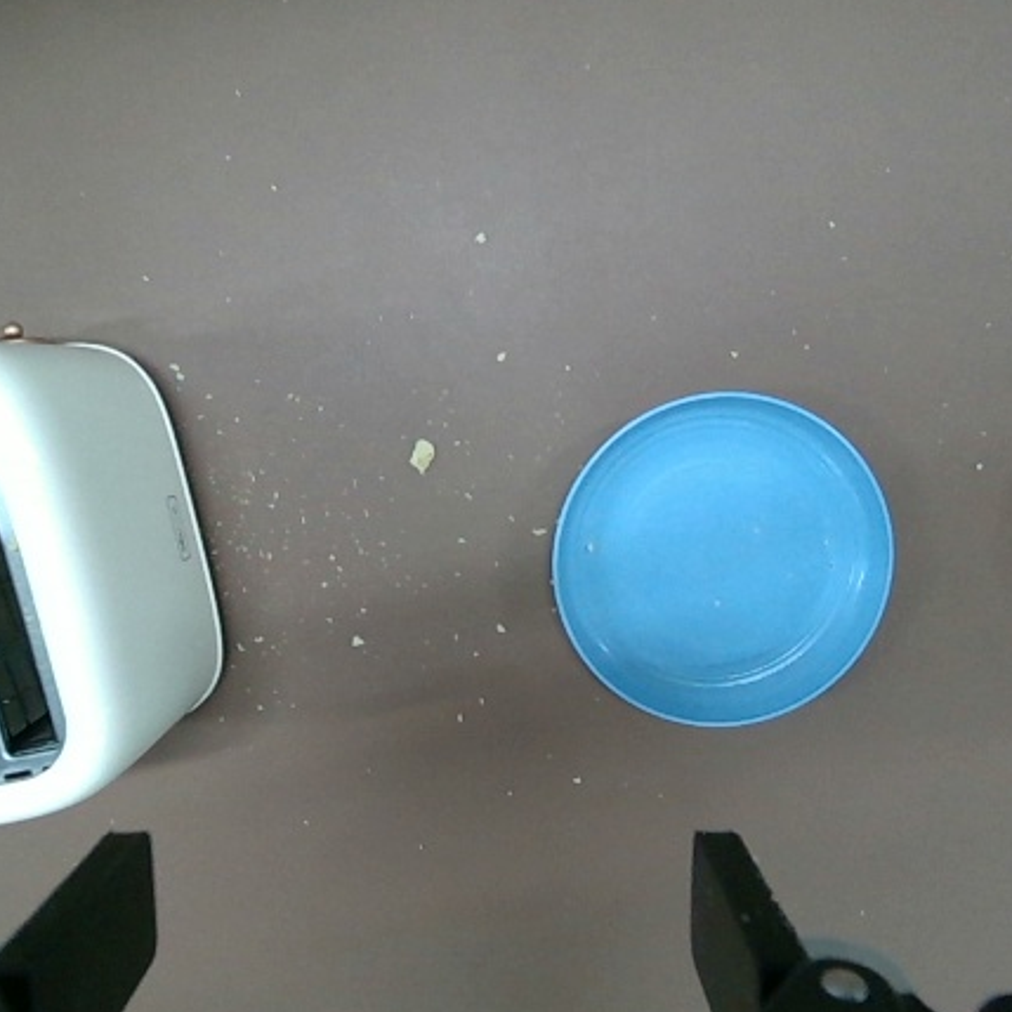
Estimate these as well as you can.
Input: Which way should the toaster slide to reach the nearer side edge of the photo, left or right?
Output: Left.
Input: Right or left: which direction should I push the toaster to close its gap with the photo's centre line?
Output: Right.
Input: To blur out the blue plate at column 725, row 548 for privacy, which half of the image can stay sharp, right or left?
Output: Left.
